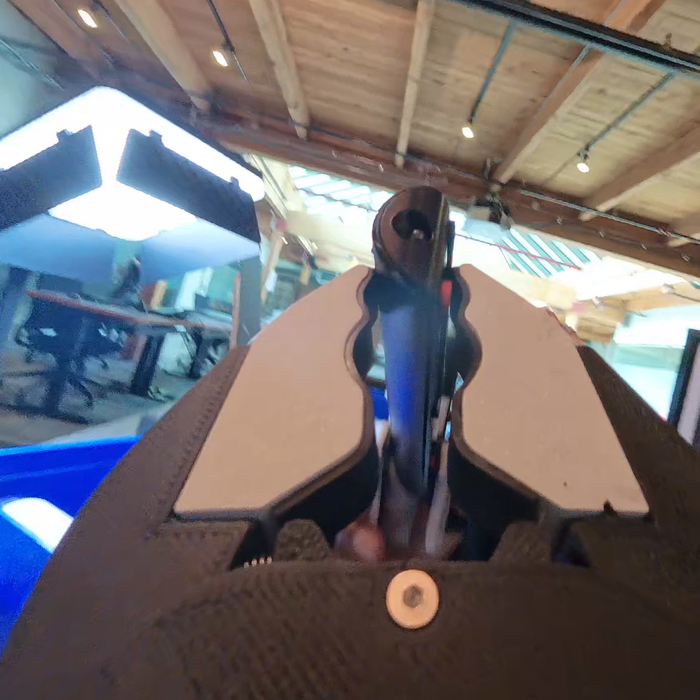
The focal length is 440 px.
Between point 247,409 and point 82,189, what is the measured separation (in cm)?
44.4

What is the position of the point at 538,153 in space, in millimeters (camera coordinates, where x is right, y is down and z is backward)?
(2086, -2185, -4350)

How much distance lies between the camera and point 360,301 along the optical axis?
10.7cm

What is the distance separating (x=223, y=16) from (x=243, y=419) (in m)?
4.916

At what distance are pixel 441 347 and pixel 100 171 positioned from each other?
0.413m

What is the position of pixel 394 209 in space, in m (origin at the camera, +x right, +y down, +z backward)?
(0.013, -0.039, -0.115)

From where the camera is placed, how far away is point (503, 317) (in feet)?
0.320

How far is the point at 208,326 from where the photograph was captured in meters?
4.252

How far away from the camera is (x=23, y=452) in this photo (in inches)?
19.82

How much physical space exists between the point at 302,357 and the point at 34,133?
52.8cm

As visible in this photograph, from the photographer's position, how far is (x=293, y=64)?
13.423 ft

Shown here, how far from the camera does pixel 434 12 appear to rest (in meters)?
2.911

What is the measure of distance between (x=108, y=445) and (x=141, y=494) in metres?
0.565

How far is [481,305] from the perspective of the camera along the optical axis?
10.2 centimetres

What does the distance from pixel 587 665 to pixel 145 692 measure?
4.4 cm

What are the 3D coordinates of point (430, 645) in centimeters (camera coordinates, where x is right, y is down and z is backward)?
(0.9, 3.1, -5.0)

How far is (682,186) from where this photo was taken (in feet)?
13.437

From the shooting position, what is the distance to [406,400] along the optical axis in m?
0.155
